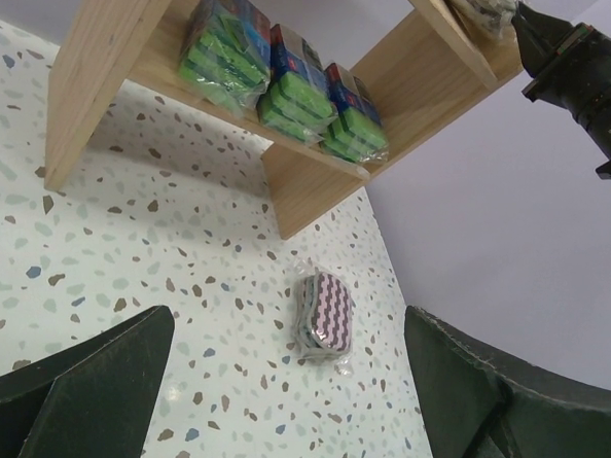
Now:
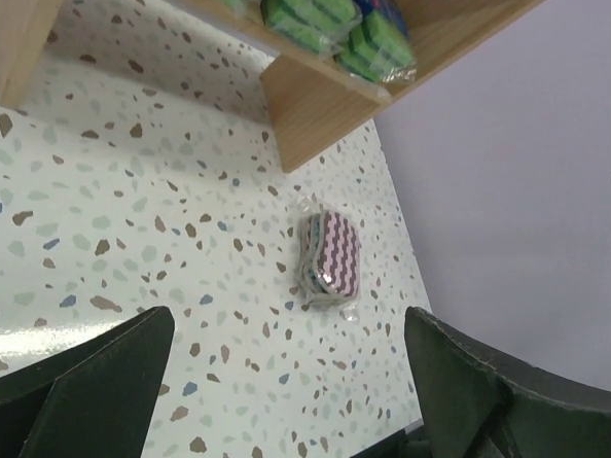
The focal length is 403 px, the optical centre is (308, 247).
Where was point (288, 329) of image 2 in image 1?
[285, 382]
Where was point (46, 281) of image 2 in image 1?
[72, 333]
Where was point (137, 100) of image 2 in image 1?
[154, 180]
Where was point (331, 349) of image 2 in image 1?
[327, 402]
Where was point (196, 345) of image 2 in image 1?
[199, 394]
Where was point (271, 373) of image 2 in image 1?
[268, 423]
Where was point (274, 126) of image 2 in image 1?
[272, 198]
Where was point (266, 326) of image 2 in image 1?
[264, 379]
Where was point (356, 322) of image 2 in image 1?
[350, 376]
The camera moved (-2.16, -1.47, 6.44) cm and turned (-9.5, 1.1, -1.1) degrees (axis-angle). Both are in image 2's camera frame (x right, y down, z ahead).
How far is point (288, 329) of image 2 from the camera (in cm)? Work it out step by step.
In image 1: (285, 382)
Lens distortion: small
Without the rotation = (285, 382) rotated by (9.5, -1.1, 1.1) degrees = (276, 311)
Shift in y = 311 - 329 = -18 px
Pixels from centre = 311 - 247 = 64 px
Depth = (focal length * move down - pixels from centre * move ahead) / shift = (403 * (-1.47) - 64 * 6.44) / (-18) = (-592.41 - 412.16) / (-18) = -1004.57 / (-18) = 55.8 cm
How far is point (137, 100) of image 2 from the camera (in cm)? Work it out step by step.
In image 1: (154, 180)
Lens distortion: small
Without the rotation = (154, 180) rotated by (9.5, -1.1, 1.1) degrees = (140, 105)
Shift in y = 105 - 100 = 5 px, too small to triangulate
Estimated depth ~ 50.6 cm
